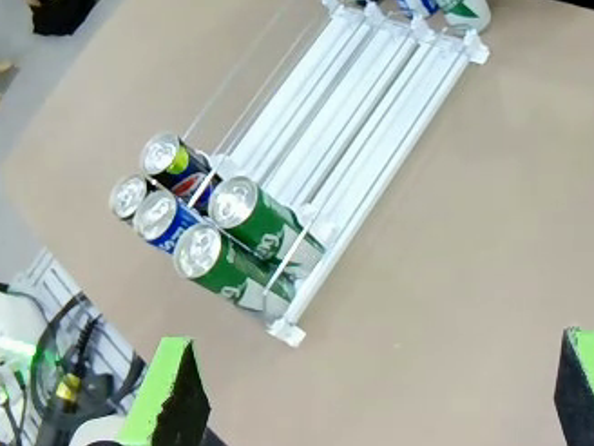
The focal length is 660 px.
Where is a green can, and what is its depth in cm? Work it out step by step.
Pixel: (241, 209)
Endpoints: (249, 247), (284, 205)
Size in the image = sqrt((284 - 249)^2 + (247 - 205)^2) = 55 px
Real size ≈ 5.0 cm
Depth = focal length * real size / size in the image = 660 * 5.0 / 55 = 60.0 cm
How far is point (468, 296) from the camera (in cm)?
59.4
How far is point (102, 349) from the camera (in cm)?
91.7
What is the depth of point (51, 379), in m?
0.896
